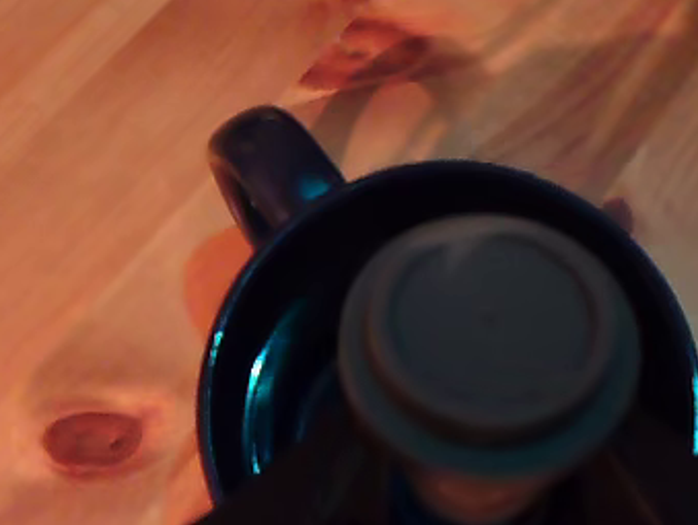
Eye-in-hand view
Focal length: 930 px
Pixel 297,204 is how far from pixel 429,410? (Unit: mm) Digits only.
88
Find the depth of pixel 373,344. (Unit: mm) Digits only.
93
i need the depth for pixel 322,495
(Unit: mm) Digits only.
100
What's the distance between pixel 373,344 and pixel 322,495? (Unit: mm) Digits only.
18
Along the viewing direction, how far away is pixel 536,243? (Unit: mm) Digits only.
99
